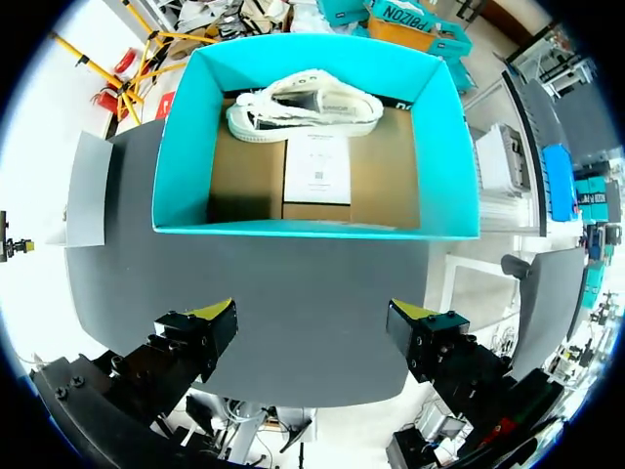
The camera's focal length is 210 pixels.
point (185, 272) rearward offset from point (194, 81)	12.9 cm
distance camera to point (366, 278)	34.9 cm
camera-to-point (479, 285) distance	79.2 cm
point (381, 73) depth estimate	26.0 cm
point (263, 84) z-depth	30.3 cm
